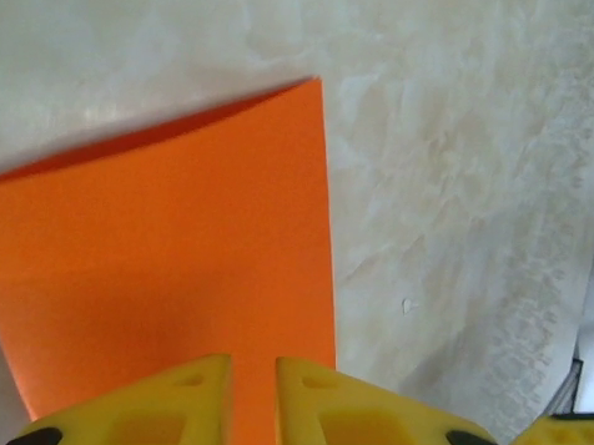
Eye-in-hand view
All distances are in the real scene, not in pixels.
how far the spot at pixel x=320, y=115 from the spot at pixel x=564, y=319 Estimated: 47.7 centimetres.
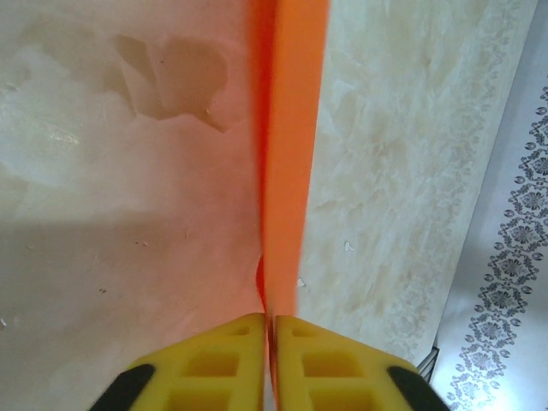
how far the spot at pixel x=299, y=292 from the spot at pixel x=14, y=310 Estimated: 13.9 centimetres.
